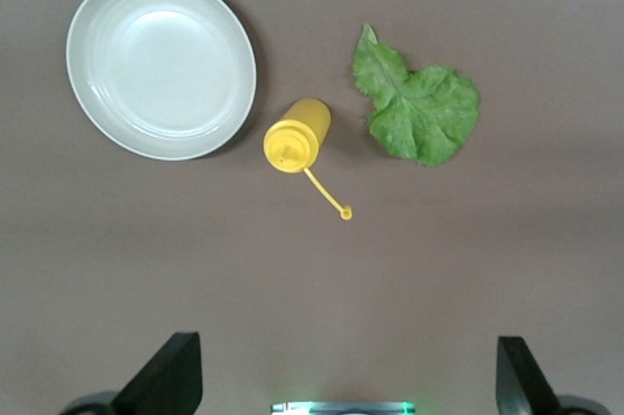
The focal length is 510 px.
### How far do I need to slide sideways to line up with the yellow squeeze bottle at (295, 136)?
Left 6.4cm

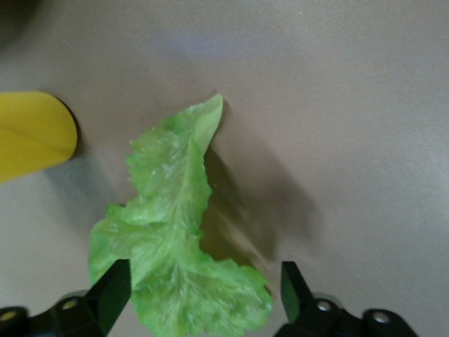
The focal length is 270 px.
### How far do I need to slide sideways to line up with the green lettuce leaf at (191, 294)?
Left 1.2cm

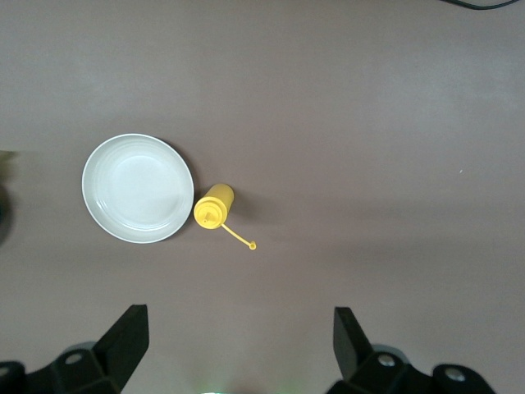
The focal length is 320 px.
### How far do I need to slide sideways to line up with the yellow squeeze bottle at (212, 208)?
Left 5.9cm

